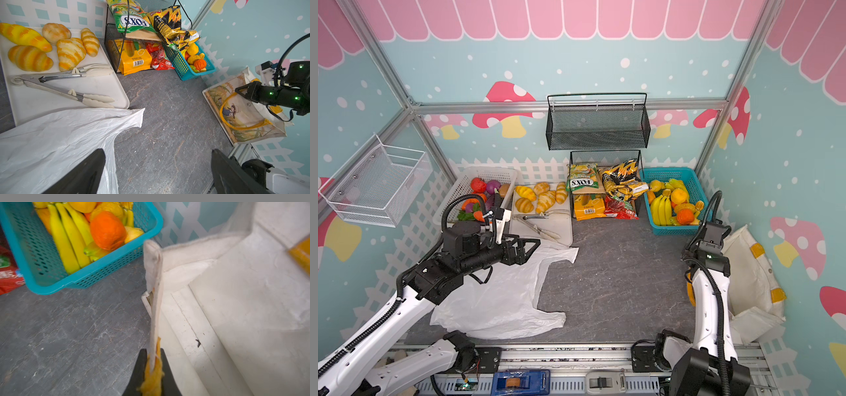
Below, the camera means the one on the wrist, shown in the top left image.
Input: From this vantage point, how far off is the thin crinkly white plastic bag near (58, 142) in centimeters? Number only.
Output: 25.6
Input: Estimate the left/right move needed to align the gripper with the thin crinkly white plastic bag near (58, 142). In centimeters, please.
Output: 23.0 to the left
